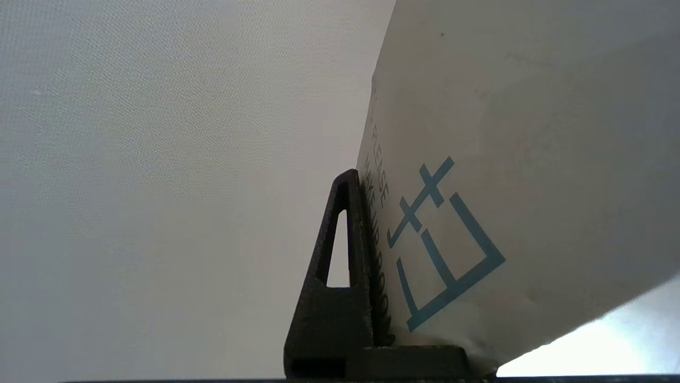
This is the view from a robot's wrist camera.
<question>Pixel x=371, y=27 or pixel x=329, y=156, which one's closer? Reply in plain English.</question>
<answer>Pixel x=371, y=27 is closest.</answer>
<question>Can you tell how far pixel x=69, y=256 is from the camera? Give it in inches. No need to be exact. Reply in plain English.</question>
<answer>Pixel x=69, y=256 sits about 9 in away.</answer>
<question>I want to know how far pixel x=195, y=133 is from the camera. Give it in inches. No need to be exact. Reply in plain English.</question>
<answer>It's about 8 in away.</answer>
